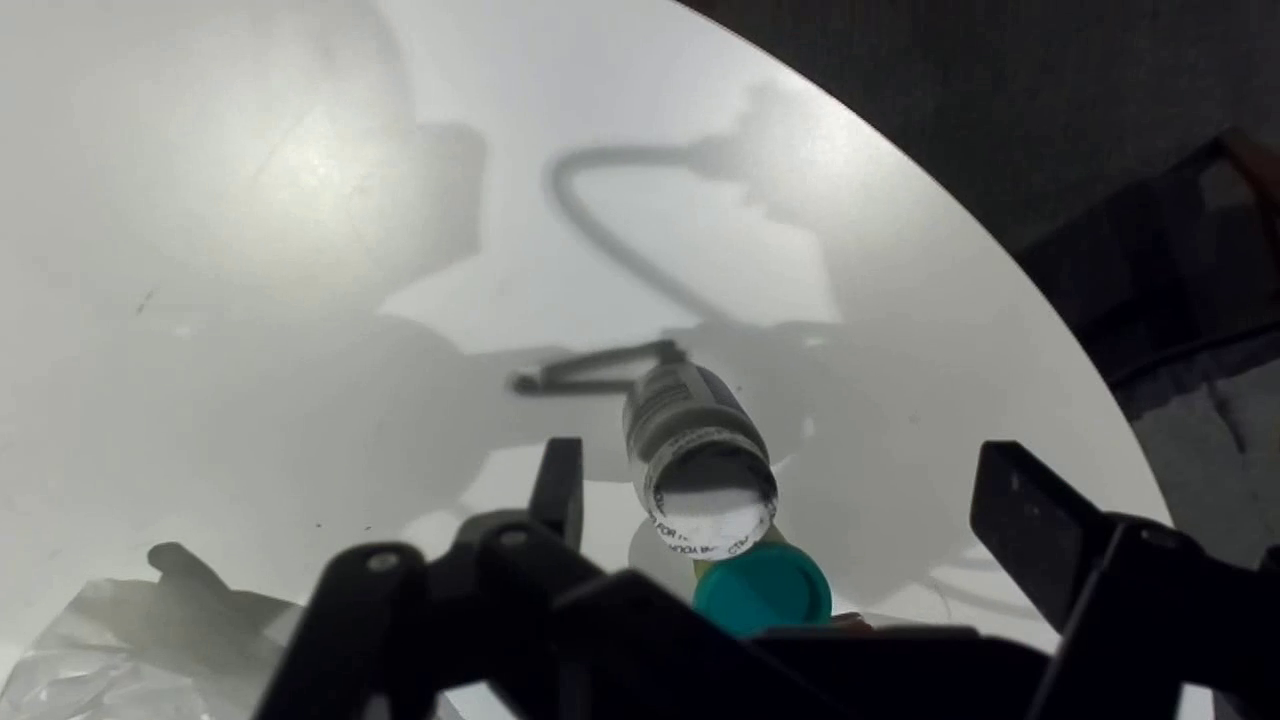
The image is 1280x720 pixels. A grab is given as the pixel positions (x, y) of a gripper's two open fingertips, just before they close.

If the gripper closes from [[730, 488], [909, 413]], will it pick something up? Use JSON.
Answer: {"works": false, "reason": "finger_hits_object"}

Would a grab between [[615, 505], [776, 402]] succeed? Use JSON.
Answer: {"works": true}

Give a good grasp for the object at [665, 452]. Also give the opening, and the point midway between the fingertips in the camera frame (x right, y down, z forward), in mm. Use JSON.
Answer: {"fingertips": [[606, 497], [787, 422]], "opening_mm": 67, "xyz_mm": [18, 33, 252]}

